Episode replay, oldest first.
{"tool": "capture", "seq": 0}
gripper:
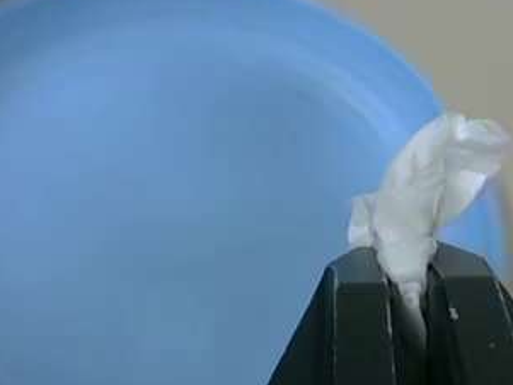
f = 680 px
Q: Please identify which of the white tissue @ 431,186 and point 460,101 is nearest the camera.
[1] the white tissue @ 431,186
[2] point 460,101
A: 1
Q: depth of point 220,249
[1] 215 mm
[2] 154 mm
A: 1
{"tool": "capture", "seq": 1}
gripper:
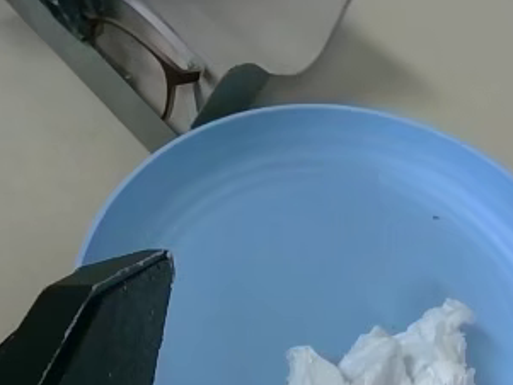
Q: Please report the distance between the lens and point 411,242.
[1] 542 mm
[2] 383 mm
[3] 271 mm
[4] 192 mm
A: 3
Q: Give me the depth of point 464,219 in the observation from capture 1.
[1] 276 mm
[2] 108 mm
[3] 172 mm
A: 1
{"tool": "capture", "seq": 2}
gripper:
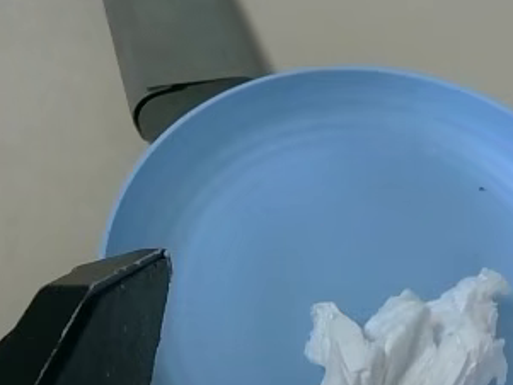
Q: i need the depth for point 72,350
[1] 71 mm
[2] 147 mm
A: 1
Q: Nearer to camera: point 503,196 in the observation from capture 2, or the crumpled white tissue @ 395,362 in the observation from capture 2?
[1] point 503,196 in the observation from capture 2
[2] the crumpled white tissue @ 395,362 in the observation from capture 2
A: 2
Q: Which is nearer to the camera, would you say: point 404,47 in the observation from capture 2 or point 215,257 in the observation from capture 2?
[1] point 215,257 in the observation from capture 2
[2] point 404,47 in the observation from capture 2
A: 1
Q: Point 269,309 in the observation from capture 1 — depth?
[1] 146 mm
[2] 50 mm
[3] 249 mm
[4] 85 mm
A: 3
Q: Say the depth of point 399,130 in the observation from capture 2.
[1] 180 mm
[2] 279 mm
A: 2
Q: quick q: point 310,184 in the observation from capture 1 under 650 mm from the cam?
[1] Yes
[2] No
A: 1
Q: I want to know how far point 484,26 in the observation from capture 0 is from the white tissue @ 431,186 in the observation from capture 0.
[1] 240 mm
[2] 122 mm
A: 1
